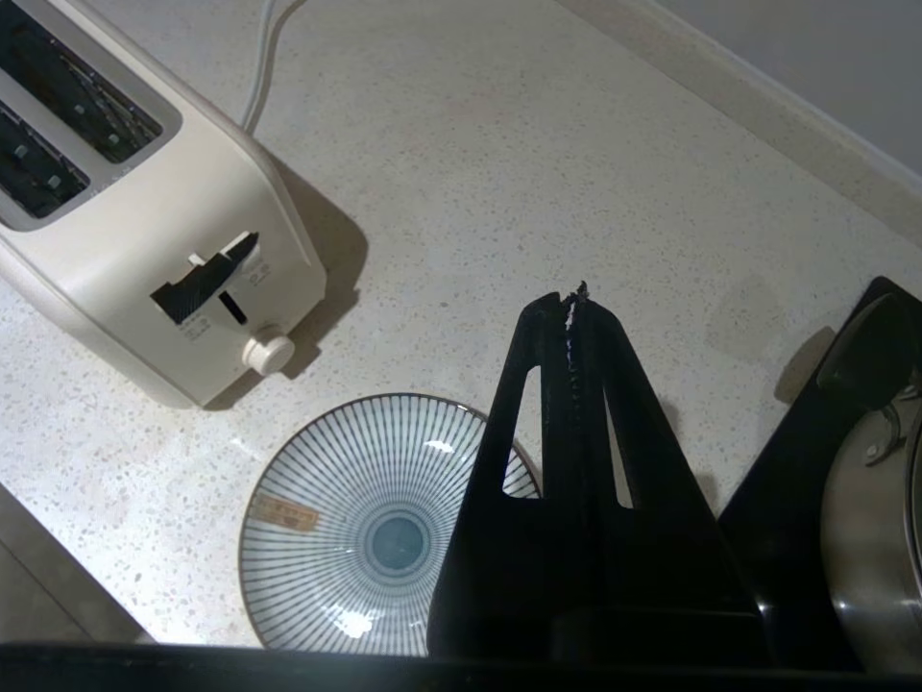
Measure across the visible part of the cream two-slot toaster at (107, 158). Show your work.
Physical size: about 12.7 cm
Edges: (8, 282), (173, 76)
Size in the image = sqrt((173 - 8)^2 + (282 - 76)^2) = 264 px
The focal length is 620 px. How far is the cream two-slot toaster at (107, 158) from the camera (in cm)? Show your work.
Distance from the camera = focal length * physical size / size in the image = 620 * 12.7 / 264 = 29.8 cm
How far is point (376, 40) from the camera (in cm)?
54.9
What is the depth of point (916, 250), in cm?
52.9
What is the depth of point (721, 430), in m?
0.445
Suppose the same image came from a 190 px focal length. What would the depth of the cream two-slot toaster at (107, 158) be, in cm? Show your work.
Distance from the camera = focal length * physical size / size in the image = 190 * 12.7 / 264 = 9.1 cm
